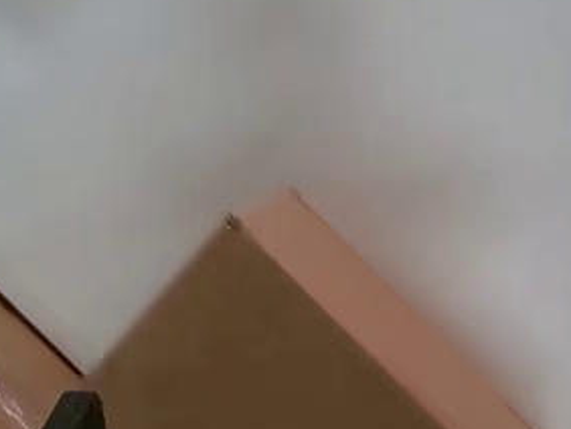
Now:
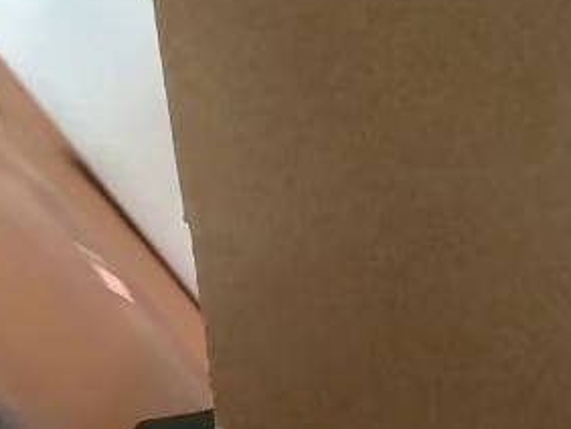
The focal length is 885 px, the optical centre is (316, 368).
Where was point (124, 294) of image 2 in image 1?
out of view
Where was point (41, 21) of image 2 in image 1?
out of view
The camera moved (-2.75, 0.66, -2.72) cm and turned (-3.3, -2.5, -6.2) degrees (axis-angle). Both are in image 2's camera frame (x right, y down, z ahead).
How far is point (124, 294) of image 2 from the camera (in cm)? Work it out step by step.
In image 1: out of view, so can't triangulate
Estimated depth: about 38.9 cm
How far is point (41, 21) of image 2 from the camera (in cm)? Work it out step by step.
In image 1: out of view, so can't triangulate
Estimated depth: about 41.2 cm
